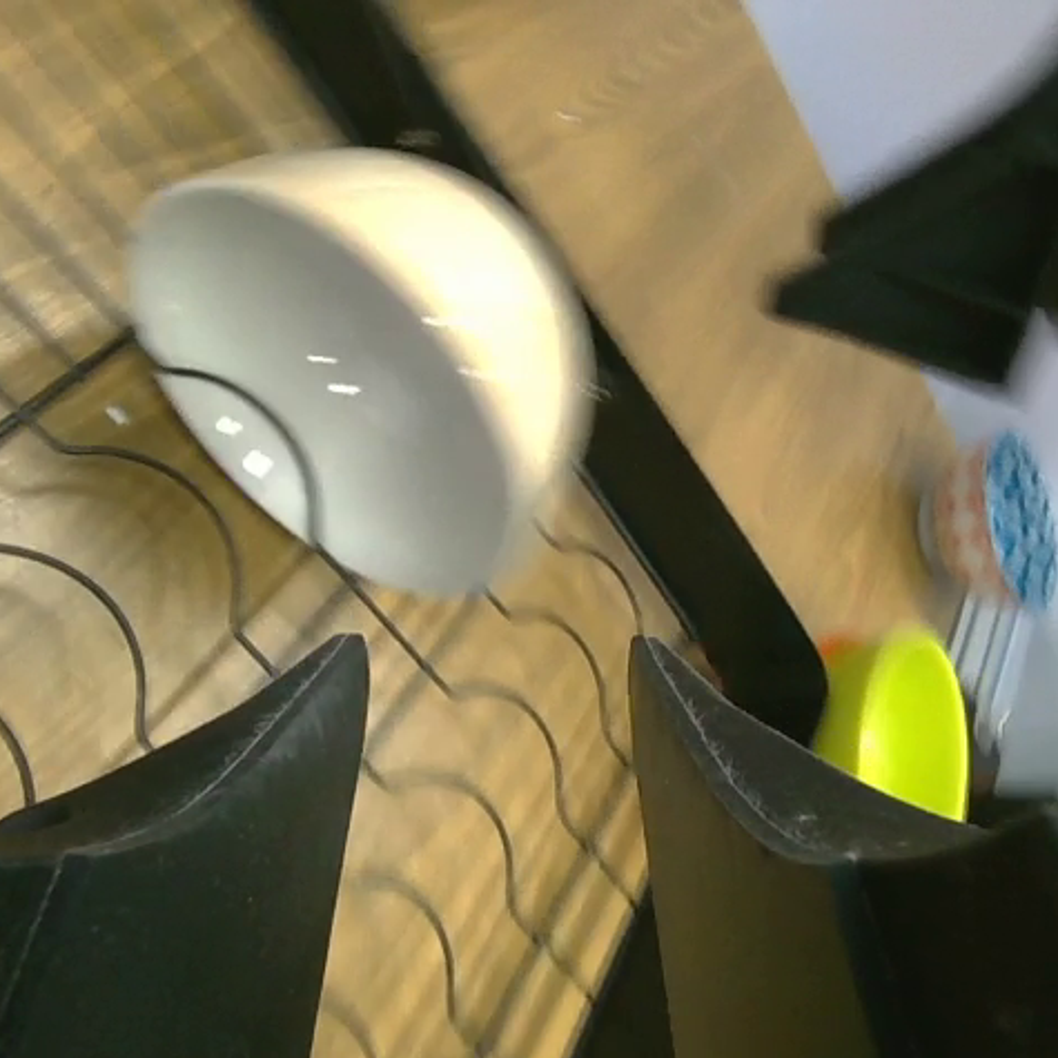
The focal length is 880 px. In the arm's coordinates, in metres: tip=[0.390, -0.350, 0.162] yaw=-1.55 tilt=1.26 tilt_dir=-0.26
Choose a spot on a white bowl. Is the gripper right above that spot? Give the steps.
White bowl: at (361, 359)
Spot straight below the gripper: (211, 713)
Offset right in the picture ≈ -0.010 m (measured in the arm's xy plane; from this camera angle, the point appears right of the landing spot)
Offset up in the picture ≈ 0.068 m
Picture right, in the arm's axes = (cos(yaw), sin(yaw)) = (cos(-1.55), sin(-1.55)) = (0.021, -1.000)
Picture up, in the arm's axes = (-sin(yaw), cos(yaw)) = (1.000, 0.021)
Move = offset right · picture right + offset up · picture up = -0.010 · (0.021, -1.000) + 0.068 · (1.000, 0.021) = (0.068, 0.011) m
Goal = tip + move = (0.390, -0.350) + (0.068, 0.011) = (0.458, -0.339) m
Length of the move = √(0.068² + 0.011²) = 0.069 m
Lined up (within 0.02 m)? 0.069 ≥ 0.02, so no
